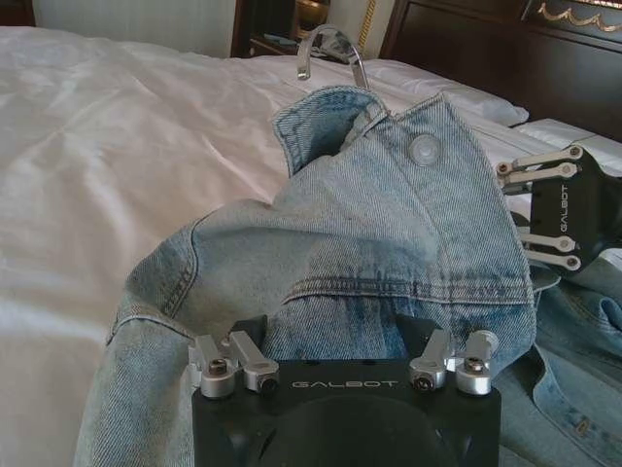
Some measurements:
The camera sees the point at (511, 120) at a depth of 68 inches.
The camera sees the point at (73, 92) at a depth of 30 inches.
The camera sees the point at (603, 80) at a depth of 61 inches.
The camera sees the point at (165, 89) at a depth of 36 inches.
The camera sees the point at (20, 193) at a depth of 17 inches.
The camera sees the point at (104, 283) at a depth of 14 inches.
